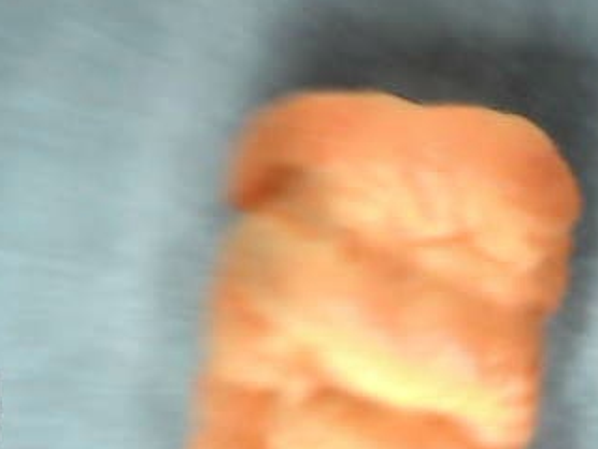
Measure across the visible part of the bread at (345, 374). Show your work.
Physical size ≈ 5.4 cm
Endpoints: (205, 351), (537, 406)
Size in pixels = √((537 - 205)² + (406 - 351)²) = 337 px
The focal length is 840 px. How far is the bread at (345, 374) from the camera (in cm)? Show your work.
Distance = focal length · physical size / size in pixels = 840 · 5.4 / 337 = 13.5 cm
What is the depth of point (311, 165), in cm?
12.9
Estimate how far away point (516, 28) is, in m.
0.154
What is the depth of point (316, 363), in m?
0.126
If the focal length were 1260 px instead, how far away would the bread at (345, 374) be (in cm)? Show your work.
Distance = focal length · physical size / size in pixels = 1260 · 5.4 / 337 = 20.2 cm
